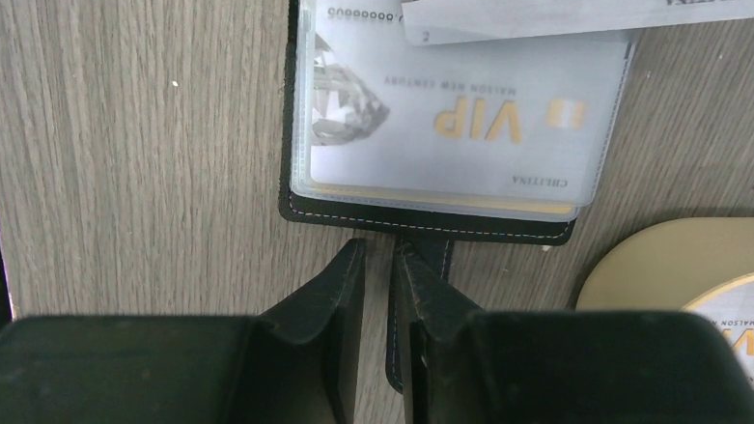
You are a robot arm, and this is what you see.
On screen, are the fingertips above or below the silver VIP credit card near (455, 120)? below
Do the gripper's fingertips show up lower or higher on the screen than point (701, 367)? higher
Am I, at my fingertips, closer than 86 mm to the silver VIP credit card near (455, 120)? yes
